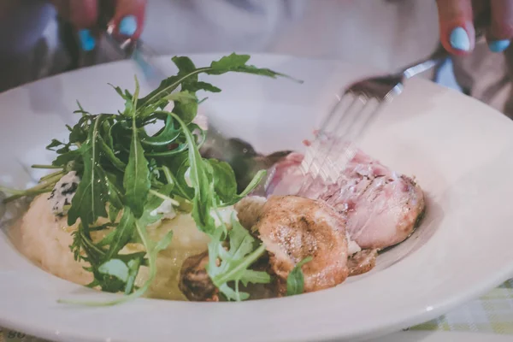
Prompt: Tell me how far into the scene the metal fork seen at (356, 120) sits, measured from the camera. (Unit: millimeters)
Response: It's 423 millimeters away.

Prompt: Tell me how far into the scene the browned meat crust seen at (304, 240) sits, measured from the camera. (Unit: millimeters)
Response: It's 323 millimeters away.

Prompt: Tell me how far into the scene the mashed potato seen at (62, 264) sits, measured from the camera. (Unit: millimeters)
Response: It's 326 millimeters away.

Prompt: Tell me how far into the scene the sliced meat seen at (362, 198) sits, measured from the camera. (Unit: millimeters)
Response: It's 367 millimeters away.

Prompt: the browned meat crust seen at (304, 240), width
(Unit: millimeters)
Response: Something like 48 millimeters.

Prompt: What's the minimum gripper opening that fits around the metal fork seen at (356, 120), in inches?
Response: I'd say 0.9 inches.

